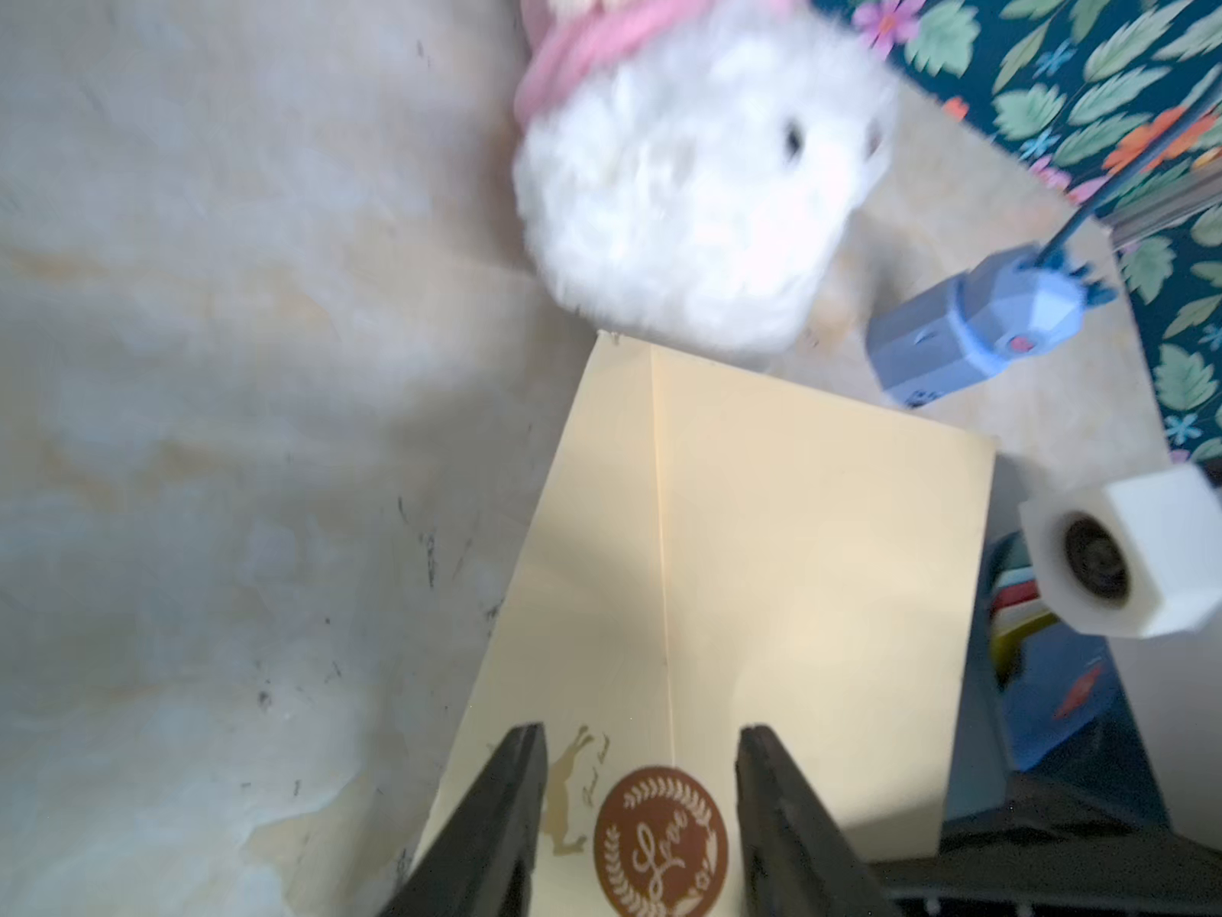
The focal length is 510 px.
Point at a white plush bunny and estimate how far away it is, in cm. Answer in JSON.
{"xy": [705, 116], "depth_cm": 14.7}
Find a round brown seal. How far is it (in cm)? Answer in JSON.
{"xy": [638, 848], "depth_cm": 10.6}
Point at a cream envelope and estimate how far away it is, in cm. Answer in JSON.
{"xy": [745, 575], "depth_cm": 12.7}
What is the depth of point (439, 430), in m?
0.183
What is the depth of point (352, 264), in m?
0.181
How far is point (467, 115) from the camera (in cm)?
21.7
